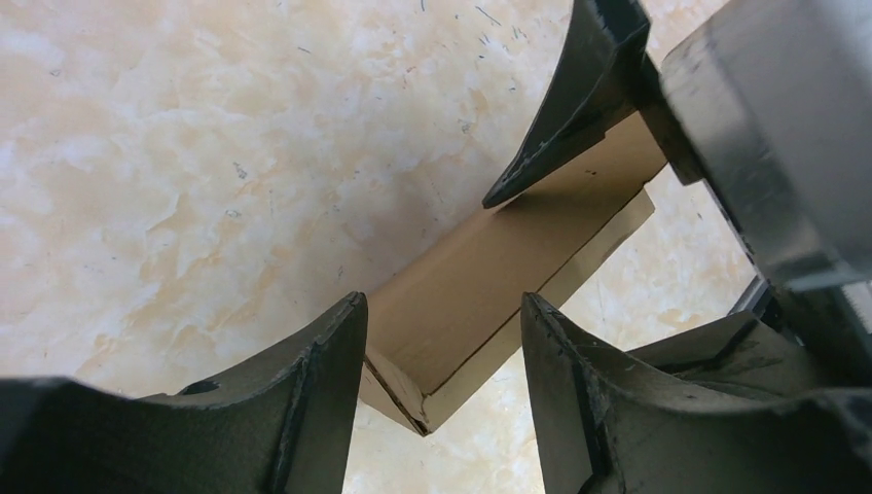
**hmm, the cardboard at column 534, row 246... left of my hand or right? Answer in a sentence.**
The side of the gripper that the cardboard at column 534, row 246 is on is the right.

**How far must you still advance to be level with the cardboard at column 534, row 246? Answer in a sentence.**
The cardboard at column 534, row 246 lies ahead of the gripper tips, along the gripper axis, by 0.04 m.

